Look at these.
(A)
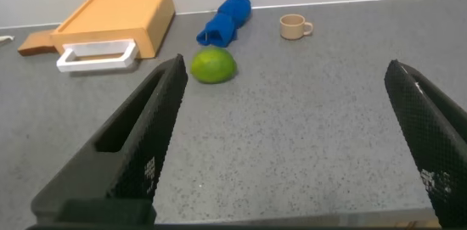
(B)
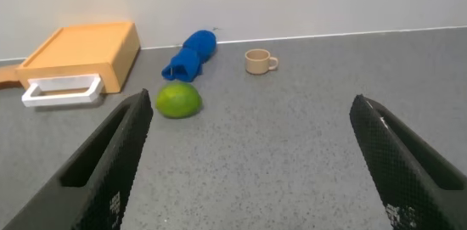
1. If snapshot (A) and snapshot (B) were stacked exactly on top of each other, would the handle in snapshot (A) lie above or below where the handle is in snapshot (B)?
above
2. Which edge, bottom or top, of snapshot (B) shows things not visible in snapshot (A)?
top
